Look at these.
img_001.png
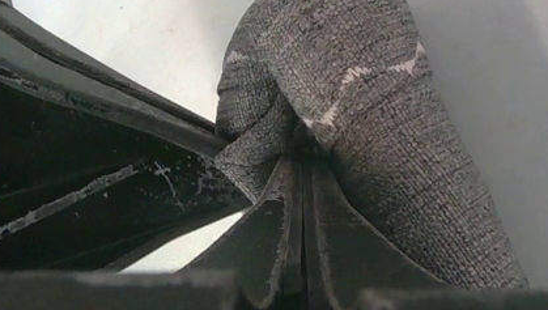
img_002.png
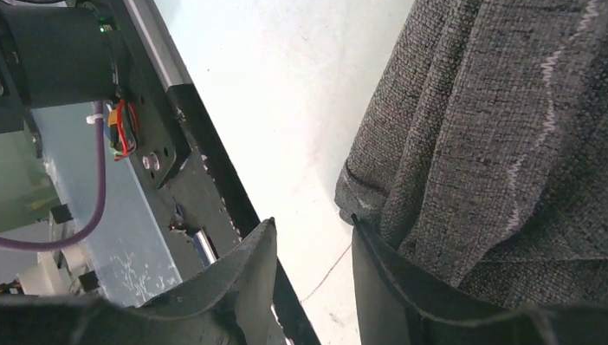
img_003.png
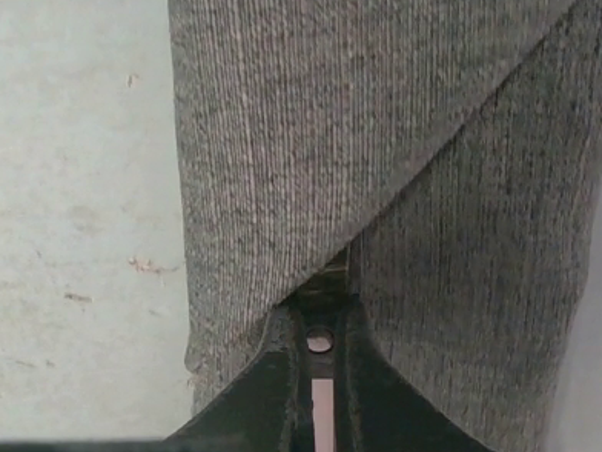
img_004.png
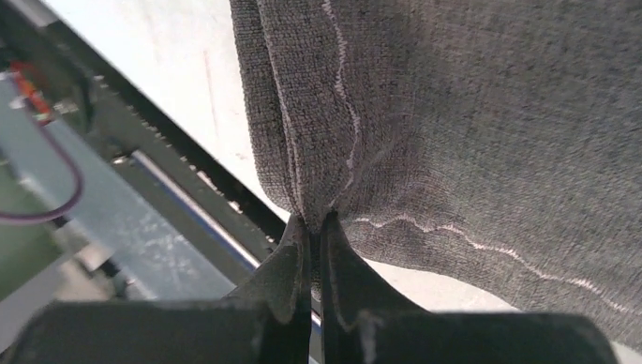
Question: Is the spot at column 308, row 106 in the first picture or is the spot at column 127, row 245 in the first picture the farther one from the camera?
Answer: Given the spot at column 308, row 106 in the first picture and the spot at column 127, row 245 in the first picture, the farther one from the lens is the spot at column 127, row 245 in the first picture.

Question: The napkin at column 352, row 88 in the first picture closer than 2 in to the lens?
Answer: no

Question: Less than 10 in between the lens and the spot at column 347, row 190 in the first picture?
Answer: yes

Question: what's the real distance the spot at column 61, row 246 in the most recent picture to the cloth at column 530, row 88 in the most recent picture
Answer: The distance from the spot at column 61, row 246 in the most recent picture to the cloth at column 530, row 88 in the most recent picture is 33.7 in.

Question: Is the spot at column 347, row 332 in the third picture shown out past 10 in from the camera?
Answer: no

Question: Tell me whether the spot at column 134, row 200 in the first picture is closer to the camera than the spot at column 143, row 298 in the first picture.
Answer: no

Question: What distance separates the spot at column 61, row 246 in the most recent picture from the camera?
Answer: Judging by eye, the spot at column 61, row 246 in the most recent picture is 29.7 in from the camera.

